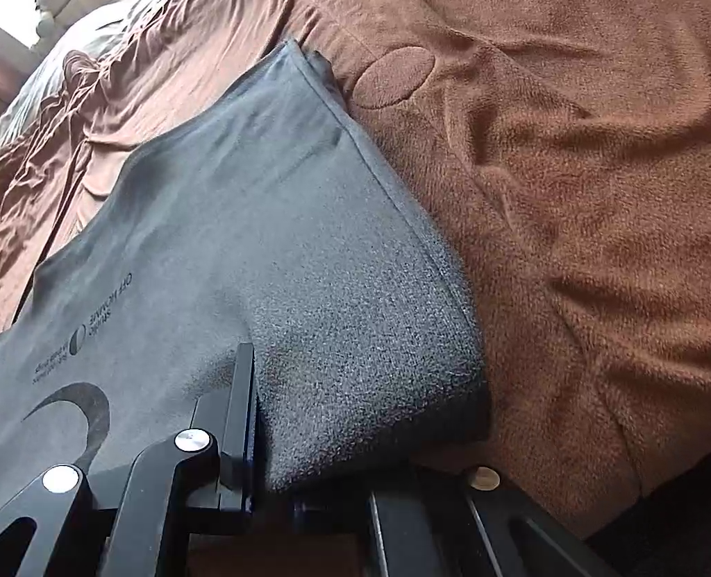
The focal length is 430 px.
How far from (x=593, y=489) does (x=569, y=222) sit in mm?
101

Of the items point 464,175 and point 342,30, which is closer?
point 464,175

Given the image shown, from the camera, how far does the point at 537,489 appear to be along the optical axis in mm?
129

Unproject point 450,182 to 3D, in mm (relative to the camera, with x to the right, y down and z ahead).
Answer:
(45, -47, 196)

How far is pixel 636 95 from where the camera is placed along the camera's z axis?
166 millimetres

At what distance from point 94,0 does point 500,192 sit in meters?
1.717

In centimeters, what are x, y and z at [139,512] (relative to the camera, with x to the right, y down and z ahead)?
(-3.3, 3.8, 5.9)

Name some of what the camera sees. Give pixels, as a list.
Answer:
- held grey printed cloth (277,231)

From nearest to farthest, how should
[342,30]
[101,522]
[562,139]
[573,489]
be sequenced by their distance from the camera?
[101,522] < [573,489] < [562,139] < [342,30]

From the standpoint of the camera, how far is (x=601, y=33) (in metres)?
0.188

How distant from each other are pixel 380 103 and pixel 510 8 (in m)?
0.110

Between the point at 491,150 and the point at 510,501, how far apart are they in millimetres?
163

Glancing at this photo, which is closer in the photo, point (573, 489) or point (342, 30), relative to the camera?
point (573, 489)

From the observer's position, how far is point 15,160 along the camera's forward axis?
768 mm

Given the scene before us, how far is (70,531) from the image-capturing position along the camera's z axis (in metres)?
0.051

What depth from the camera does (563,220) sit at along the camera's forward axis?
164 mm

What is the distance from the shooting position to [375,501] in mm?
72

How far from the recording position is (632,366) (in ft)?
0.419
